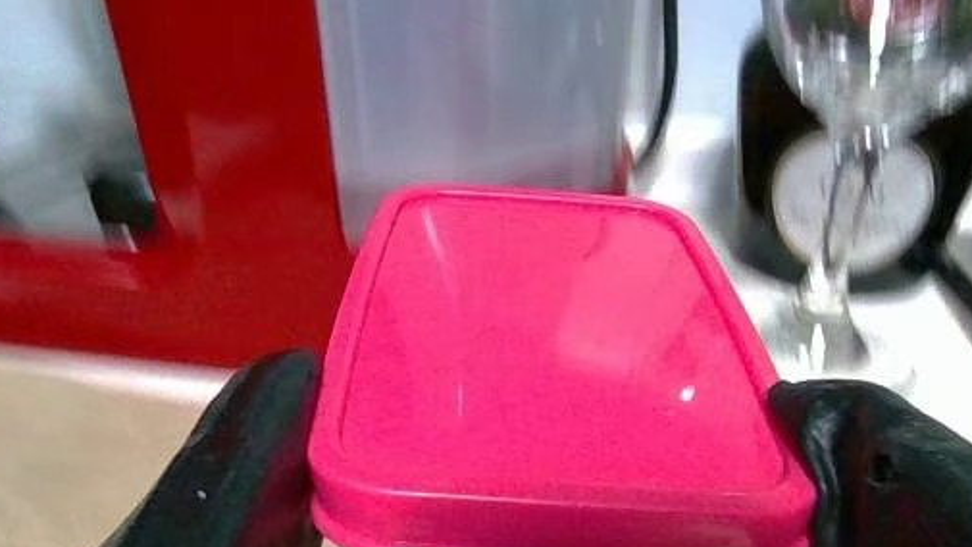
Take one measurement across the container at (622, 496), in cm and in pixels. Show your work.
True span ≈ 5.2 cm
Opposite edges: (316, 482), (810, 506)
Apparent span = sqrt((810 - 316)^2 + (506 - 482)^2) = 495 px
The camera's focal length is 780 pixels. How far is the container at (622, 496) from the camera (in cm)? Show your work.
Depth = focal length * true span / apparent span = 780 * 5.2 / 495 = 8.2 cm
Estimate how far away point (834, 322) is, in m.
0.251
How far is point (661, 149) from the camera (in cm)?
38.4
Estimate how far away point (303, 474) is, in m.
0.084
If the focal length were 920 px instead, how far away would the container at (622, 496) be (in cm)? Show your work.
Depth = focal length * true span / apparent span = 920 * 5.2 / 495 = 9.7 cm
